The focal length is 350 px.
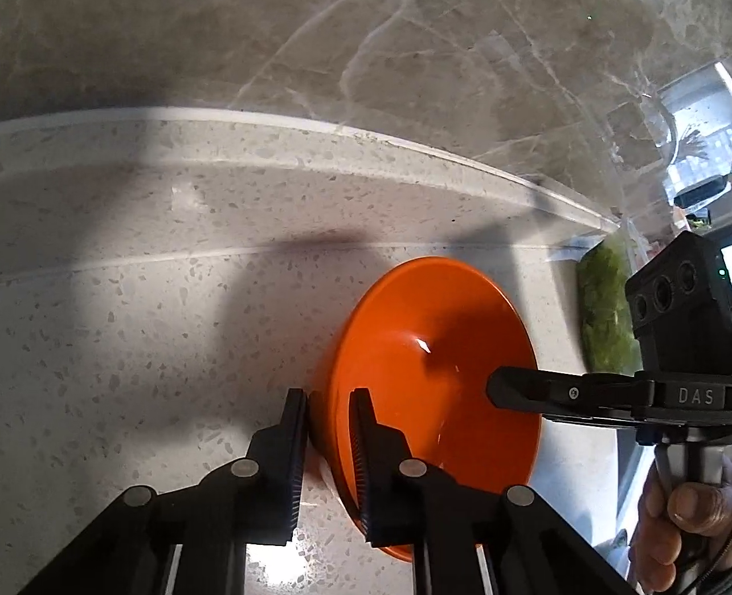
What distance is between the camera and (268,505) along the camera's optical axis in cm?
6.1

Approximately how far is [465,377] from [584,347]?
1.004 feet

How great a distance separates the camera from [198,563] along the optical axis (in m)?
0.040

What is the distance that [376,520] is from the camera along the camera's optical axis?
61 mm

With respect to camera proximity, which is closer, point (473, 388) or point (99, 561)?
point (99, 561)

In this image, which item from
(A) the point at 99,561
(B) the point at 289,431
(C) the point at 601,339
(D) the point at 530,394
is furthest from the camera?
(C) the point at 601,339

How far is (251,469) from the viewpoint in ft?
0.220

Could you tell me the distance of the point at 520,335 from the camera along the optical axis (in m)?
0.170

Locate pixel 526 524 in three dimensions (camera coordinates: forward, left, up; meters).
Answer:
(0.054, -0.034, -0.044)

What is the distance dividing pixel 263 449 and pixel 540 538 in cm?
6.9

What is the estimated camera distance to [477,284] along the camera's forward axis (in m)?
0.163

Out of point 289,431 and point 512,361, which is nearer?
point 289,431

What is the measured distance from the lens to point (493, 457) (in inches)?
6.26

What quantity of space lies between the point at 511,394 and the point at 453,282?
6.2 cm

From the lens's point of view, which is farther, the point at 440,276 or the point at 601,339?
the point at 601,339

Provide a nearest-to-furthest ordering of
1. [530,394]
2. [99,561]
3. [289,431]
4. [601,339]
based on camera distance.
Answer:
[99,561] < [289,431] < [530,394] < [601,339]

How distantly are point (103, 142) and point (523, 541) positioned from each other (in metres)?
0.151

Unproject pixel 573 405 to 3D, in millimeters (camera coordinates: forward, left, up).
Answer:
(133, -96, -46)

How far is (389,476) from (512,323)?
0.405 ft

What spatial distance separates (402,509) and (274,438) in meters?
0.039

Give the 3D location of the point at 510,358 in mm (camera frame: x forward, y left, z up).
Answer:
(172, -77, -31)

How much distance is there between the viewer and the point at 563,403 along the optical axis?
0.445 ft

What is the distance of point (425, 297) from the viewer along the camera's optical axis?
16.0 centimetres
